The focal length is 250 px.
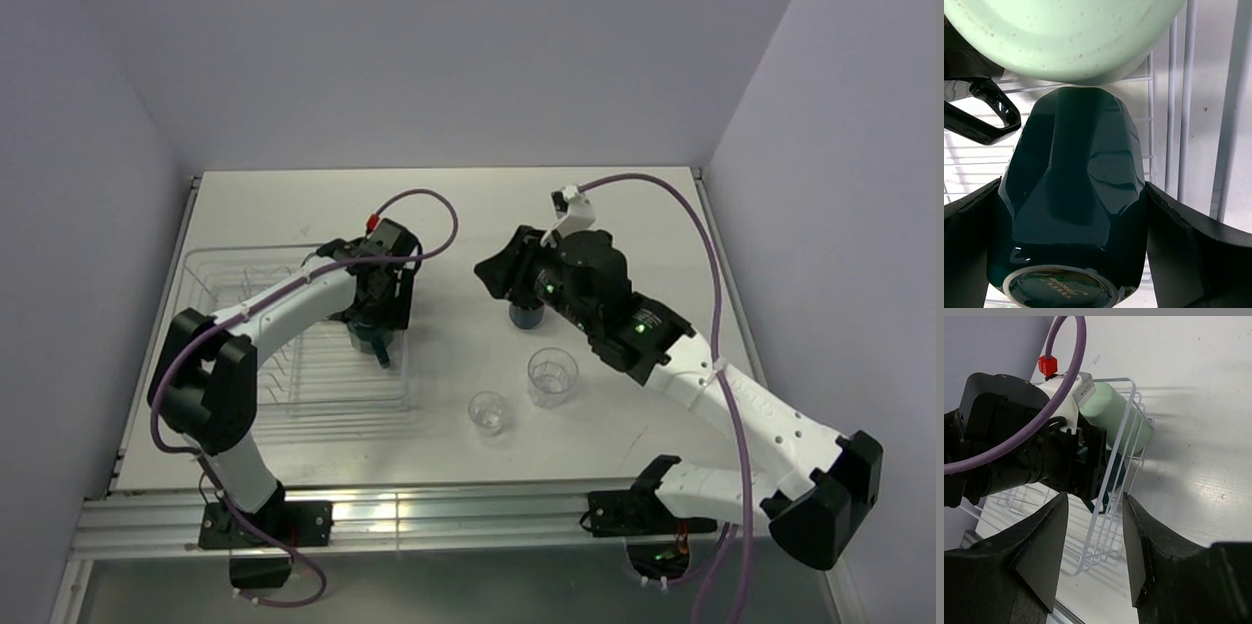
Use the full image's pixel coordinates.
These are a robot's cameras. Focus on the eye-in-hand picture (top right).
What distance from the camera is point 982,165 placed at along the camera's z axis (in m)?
0.24

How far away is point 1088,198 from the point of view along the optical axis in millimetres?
96

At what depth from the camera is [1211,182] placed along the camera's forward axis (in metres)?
0.22

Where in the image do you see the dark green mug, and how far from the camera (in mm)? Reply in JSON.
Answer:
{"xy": [1078, 148], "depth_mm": 108}

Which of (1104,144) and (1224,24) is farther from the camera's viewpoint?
(1224,24)

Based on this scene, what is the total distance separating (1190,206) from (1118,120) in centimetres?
14.2

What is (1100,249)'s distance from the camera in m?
0.09

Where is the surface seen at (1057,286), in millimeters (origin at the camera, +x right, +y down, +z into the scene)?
(-15, 51, 94)

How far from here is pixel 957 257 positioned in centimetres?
8.6

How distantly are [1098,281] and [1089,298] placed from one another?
0.046 ft

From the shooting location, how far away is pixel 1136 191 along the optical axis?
0.361 feet

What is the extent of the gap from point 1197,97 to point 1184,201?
9.2 cm

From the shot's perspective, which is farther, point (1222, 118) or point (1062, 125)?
point (1222, 118)

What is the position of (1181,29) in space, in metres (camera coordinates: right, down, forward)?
(0.056, -0.084, 0.172)

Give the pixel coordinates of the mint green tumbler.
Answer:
(1059, 32)

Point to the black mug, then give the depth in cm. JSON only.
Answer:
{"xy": [961, 114], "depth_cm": 12.1}

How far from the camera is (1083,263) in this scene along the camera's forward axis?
87 mm

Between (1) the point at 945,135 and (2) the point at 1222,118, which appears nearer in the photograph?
(2) the point at 1222,118

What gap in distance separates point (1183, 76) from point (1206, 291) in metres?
0.15

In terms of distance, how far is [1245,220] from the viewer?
0.23 m
